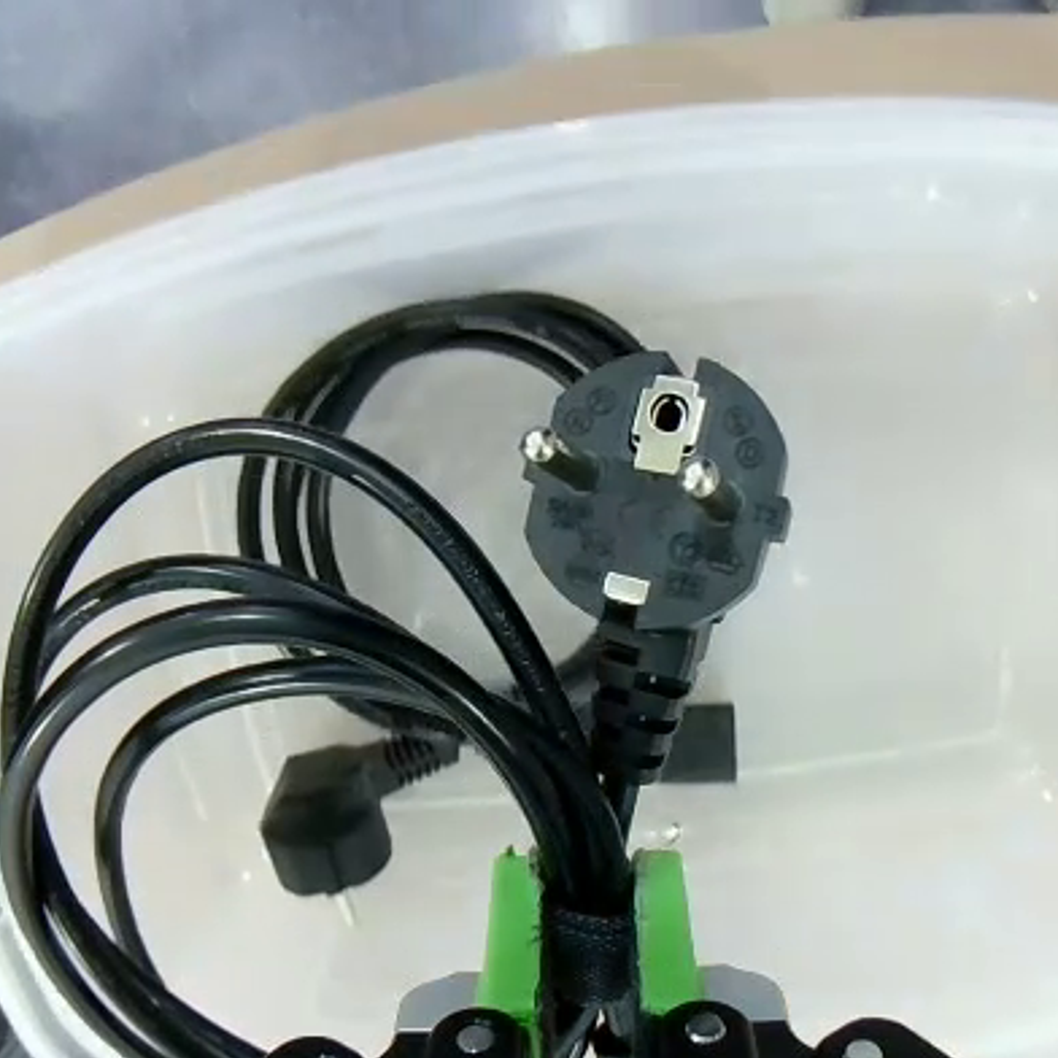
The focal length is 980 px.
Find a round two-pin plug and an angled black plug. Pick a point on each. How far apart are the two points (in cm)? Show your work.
Round two-pin plug: at (654, 500), depth: about 12.1 cm
Angled black plug: at (330, 824), depth: about 27.0 cm
Gap in the image plane: about 10.6 cm
Depth gap = 27.0 - 12.1 = 14.9 cm
Straight-line distance = sqrt(gap in the image plane^2 + depth gap^2) = sqrt(10.6^2 + 14.9^2) = 18.3 cm
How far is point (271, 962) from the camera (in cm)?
28.1
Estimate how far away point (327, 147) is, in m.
0.259
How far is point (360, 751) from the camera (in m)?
0.281
